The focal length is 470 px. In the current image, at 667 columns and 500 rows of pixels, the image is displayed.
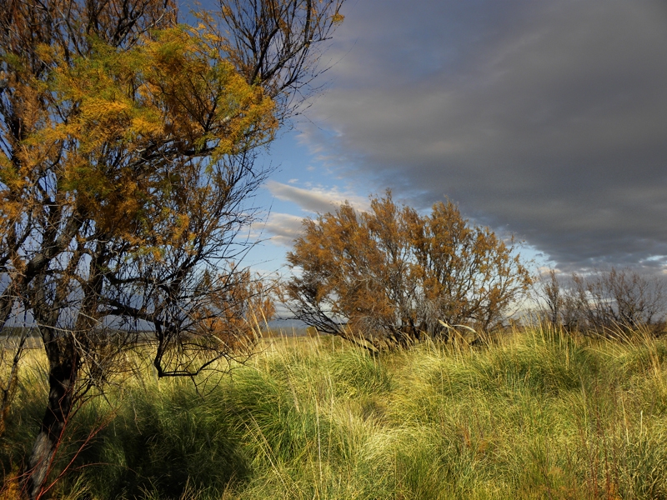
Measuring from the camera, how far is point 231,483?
4.11 meters

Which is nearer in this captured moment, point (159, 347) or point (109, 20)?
point (159, 347)

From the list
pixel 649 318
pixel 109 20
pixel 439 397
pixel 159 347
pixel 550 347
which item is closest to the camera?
pixel 159 347

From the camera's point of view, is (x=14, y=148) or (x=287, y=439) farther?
(x=287, y=439)

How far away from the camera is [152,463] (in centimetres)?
457

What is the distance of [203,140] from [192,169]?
1.19 ft

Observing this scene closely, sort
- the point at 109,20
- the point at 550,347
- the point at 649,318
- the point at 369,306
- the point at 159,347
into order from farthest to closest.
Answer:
1. the point at 649,318
2. the point at 369,306
3. the point at 550,347
4. the point at 109,20
5. the point at 159,347

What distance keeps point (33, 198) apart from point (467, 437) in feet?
13.1

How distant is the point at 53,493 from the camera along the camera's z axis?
3.67 m

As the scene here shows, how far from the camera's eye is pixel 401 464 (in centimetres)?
377

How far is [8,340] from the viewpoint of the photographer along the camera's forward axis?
3.26 m

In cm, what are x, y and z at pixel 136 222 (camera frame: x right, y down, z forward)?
(-142, -20, 342)

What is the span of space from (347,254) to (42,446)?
8764mm

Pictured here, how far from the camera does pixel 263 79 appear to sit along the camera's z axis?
4293mm

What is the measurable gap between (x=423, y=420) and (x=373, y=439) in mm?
1150

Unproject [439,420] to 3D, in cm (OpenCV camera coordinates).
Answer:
(109, 175, 487)

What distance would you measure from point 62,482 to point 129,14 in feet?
13.2

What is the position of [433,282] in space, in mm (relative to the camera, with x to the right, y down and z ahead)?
(2380, 760, 11250)

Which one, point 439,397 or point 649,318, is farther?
point 649,318

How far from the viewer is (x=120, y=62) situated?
3.39m

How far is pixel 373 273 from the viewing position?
11.1m

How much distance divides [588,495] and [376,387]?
376cm

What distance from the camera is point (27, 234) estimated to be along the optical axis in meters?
3.27
